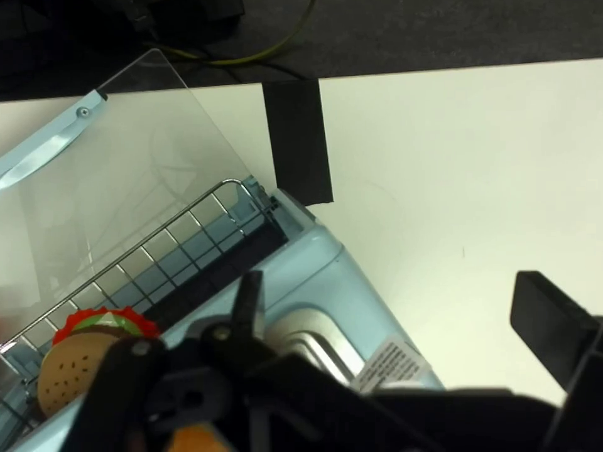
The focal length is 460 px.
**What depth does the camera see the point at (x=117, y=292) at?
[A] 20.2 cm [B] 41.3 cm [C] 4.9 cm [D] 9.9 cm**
[B] 41.3 cm

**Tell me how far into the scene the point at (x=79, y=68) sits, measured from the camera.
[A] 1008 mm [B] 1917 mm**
[A] 1008 mm

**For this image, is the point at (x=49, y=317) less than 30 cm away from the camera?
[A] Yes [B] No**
[B] No

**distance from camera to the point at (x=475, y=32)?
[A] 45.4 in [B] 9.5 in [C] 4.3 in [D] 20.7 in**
[A] 45.4 in

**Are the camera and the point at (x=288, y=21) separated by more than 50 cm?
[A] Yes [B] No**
[A] Yes

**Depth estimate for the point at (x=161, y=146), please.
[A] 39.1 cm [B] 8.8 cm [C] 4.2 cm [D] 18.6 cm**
[A] 39.1 cm

